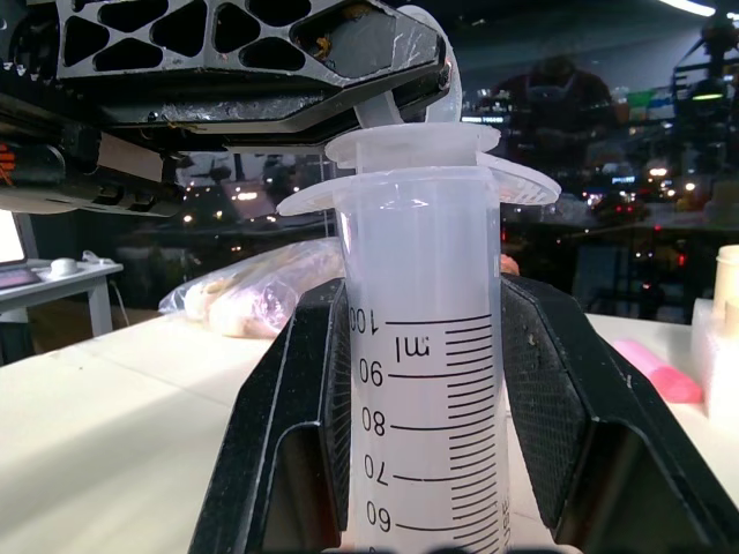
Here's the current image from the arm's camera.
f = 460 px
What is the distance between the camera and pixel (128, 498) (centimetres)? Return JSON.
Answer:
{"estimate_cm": 30.8}
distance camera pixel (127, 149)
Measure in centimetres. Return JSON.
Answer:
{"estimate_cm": 9.5}
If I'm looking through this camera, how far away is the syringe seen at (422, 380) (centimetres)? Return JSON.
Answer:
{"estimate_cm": 8.8}
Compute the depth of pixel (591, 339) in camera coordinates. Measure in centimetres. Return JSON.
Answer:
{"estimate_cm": 6.9}
